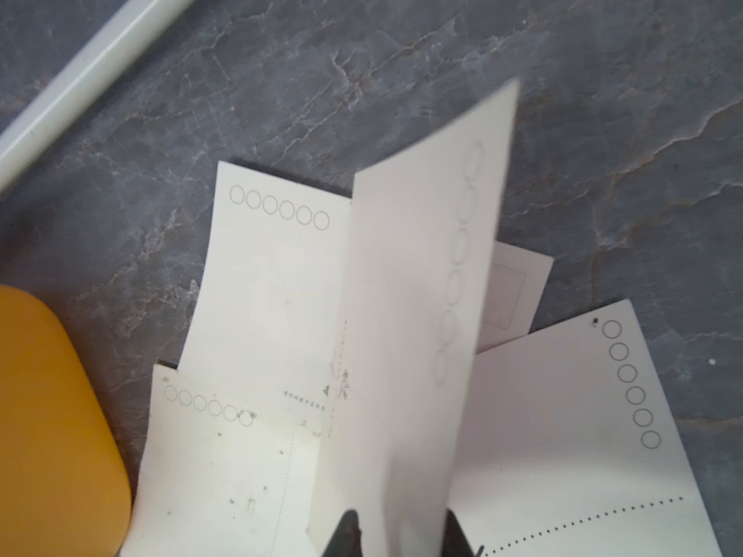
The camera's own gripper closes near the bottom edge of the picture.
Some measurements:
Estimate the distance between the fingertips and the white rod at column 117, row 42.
Approximately 0.202 m.

